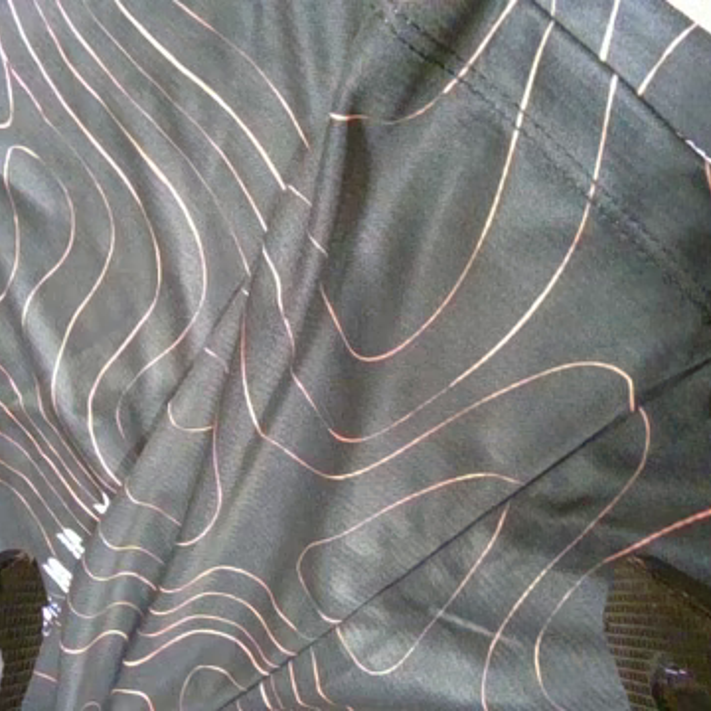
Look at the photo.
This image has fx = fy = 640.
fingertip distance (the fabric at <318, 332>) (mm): 85
